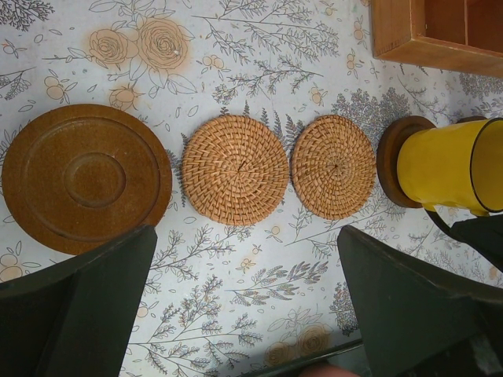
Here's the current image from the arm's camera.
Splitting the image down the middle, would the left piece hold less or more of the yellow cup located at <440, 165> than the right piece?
Less
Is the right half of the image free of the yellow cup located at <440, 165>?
No
